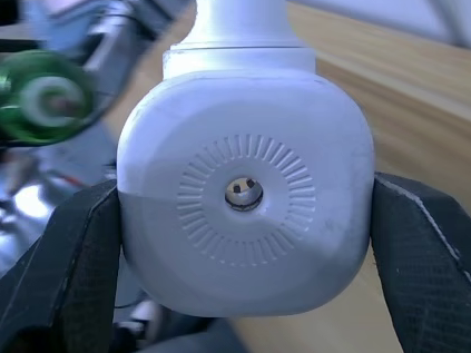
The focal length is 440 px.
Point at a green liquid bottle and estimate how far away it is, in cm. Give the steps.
Pixel: (42, 92)
Edge pixels: (38, 51), (45, 144)
Size in pixels = sqrt((45 - 38)**2 + (144 - 51)**2) = 93 px
Real size ~ 4.7 cm
Distance = focal length * real size / size in pixels = 440 * 4.7 / 93 = 22.2 cm
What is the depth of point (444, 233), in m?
0.068
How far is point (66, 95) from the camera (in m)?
0.218
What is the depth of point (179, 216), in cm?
9.2
